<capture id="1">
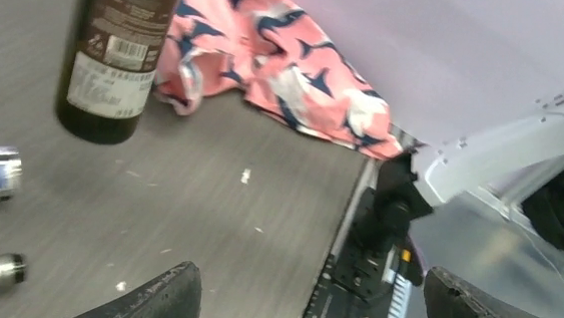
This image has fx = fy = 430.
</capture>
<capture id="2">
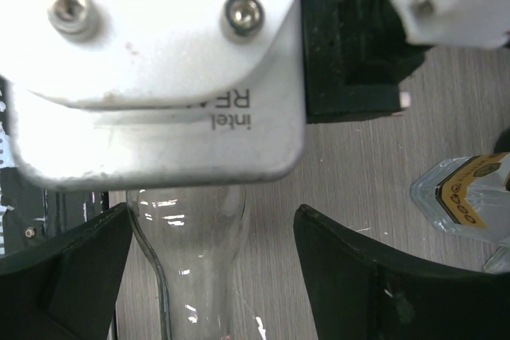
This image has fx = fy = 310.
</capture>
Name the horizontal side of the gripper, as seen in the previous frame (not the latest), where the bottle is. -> left
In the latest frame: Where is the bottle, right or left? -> right
